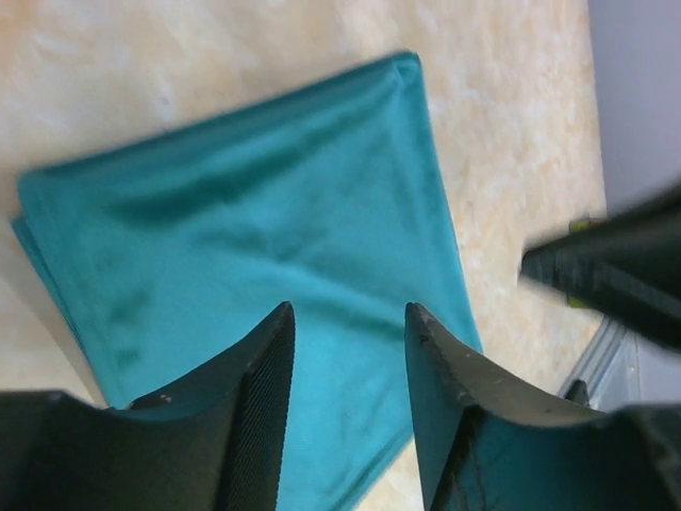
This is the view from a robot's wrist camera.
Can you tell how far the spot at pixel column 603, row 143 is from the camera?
0.562 meters
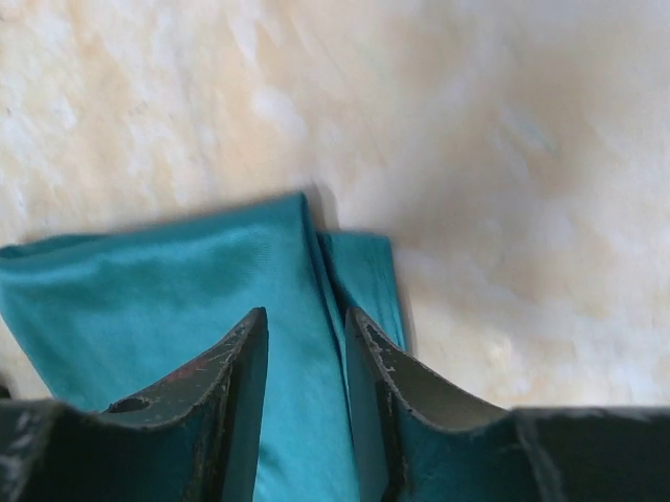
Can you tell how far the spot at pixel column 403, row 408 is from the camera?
0.072 meters
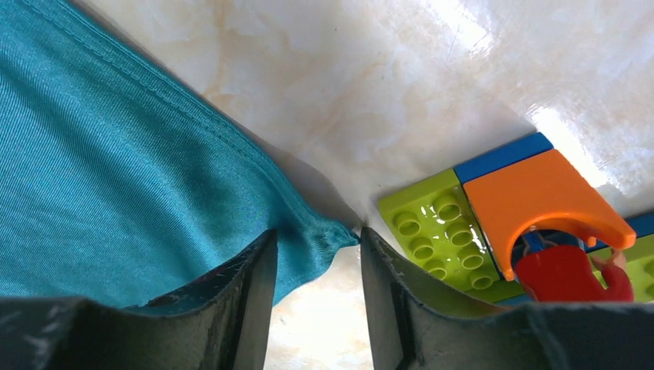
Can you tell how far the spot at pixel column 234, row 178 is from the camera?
0.131 meters
